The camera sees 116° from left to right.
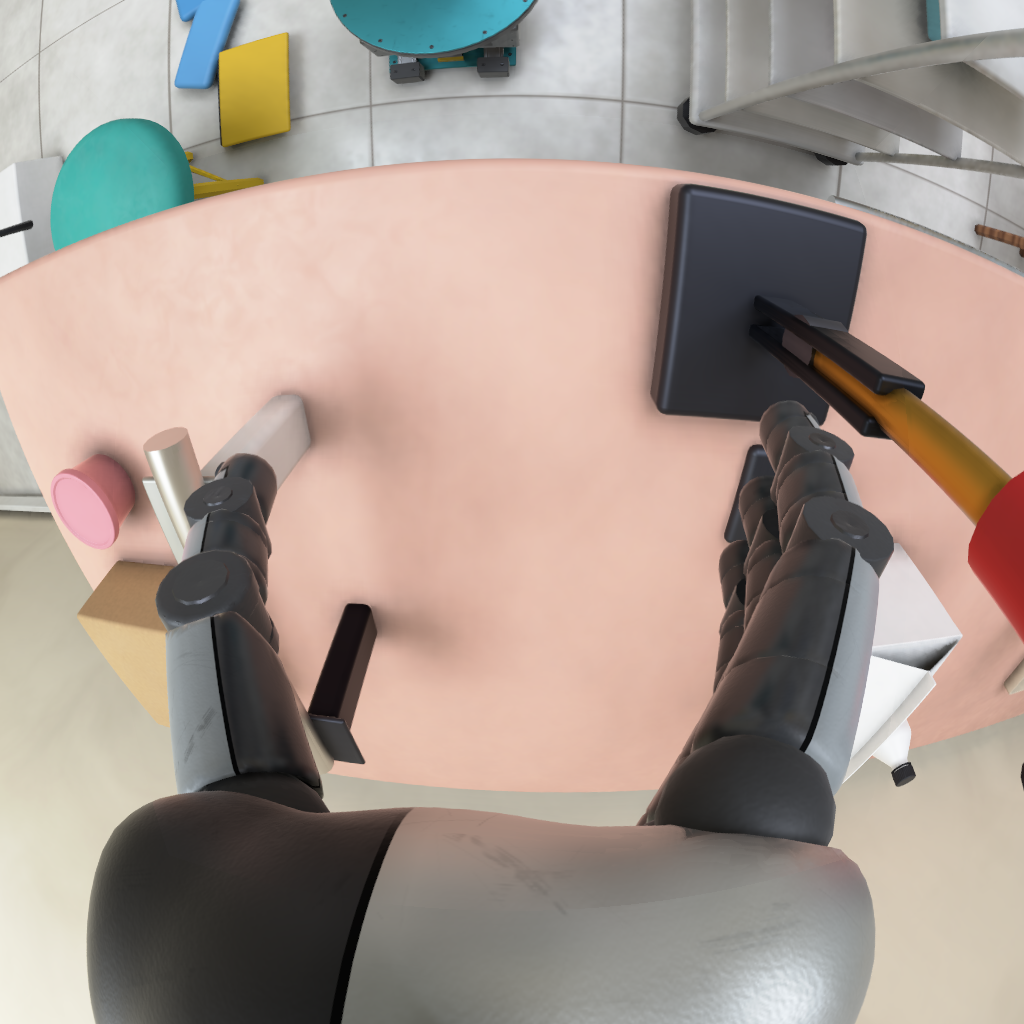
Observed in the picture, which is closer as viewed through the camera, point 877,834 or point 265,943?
point 265,943

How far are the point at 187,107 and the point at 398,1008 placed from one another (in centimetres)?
164.9

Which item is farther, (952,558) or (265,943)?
(952,558)

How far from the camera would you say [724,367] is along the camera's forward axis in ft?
1.02

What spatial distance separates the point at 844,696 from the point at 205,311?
1.412ft

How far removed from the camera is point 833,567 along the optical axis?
0.06 meters

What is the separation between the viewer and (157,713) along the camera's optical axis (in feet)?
1.69

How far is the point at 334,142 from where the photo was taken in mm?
968

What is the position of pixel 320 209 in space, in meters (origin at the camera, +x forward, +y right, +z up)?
(0.285, -0.129, 0.205)

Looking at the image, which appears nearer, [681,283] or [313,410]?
[681,283]

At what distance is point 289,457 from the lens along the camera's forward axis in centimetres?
35.2

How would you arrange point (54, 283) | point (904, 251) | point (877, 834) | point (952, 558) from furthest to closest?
point (877, 834), point (952, 558), point (54, 283), point (904, 251)

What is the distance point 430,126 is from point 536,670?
1185 mm

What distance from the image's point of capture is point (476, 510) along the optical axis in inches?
16.78

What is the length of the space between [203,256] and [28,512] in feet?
7.89

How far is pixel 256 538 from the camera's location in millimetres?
107

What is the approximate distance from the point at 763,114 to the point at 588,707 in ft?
3.46

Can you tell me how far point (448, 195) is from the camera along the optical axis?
0.922ft

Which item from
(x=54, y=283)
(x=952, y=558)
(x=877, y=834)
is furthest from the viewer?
(x=877, y=834)

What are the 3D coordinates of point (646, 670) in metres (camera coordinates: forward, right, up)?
(0.549, 0.154, -0.182)

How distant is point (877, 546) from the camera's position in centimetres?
6.5

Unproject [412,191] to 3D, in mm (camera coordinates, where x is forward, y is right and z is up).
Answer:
(279, -64, 207)

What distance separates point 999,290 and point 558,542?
478 millimetres
